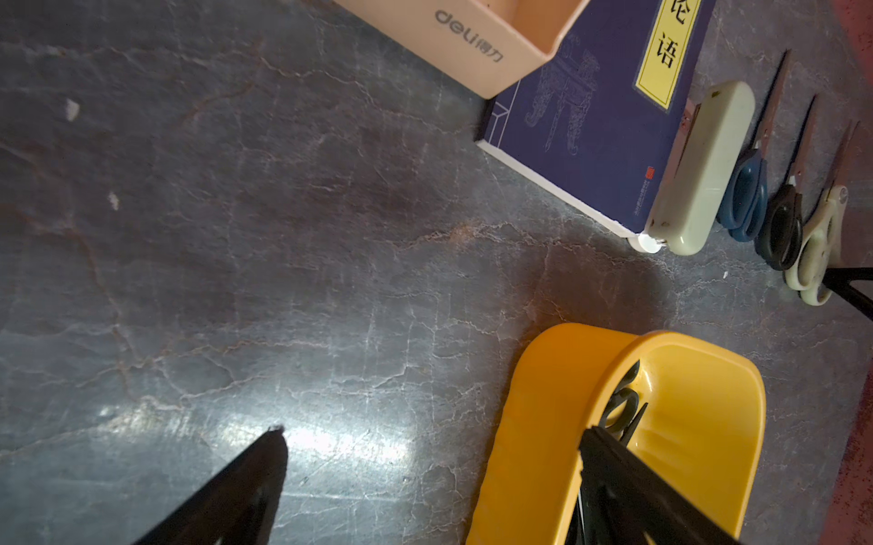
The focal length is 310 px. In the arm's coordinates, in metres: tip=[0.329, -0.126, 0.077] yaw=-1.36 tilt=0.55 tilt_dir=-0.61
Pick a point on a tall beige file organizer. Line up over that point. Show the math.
Tall beige file organizer: pixel (483, 40)
Where the gripper would land: (379, 363)
Offset right in the picture ≈ 0.036 m
Offset up in the picture ≈ 0.133 m
Picture right, in the arm's axes = (cos(yaw), sin(yaw)) = (cos(-1.36), sin(-1.36)) = (0.209, -0.978)
Picture up, in the arm's axes = (-sin(yaw), cos(yaw)) = (0.978, 0.209)
Move = offset right · picture right + offset up · picture up = 0.036 · (0.209, -0.978) + 0.133 · (0.978, 0.209) = (0.138, -0.007) m
Target = tip + move = (0.329, -0.126) + (0.138, -0.007) = (0.467, -0.133) m
Length of the move = √(0.138² + (-0.007)²) = 0.138 m
Lined up before moving (within 0.02 m)? 0.138 ≥ 0.02, so no
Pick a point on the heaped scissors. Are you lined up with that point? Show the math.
Heaped scissors: pixel (744, 201)
Where the gripper would land: (379, 363)
Offset right in the picture ≈ 0.318 m
Offset up in the picture ≈ 0.086 m
Picture right, in the arm's axes = (cos(yaw), sin(yaw)) = (cos(-1.36), sin(-1.36)) = (0.209, -0.978)
Picture up, in the arm's axes = (-sin(yaw), cos(yaw)) = (0.978, 0.209)
Move = offset right · picture right + offset up · picture up = 0.318 · (0.209, -0.978) + 0.086 · (0.978, 0.209) = (0.151, -0.293) m
Target = tip + move = (0.329, -0.126) + (0.151, -0.293) = (0.480, -0.419) m
Length of the move = √(0.151² + (-0.293)²) = 0.330 m
Lined up (within 0.02 m)? 0.330 ≥ 0.02, so no
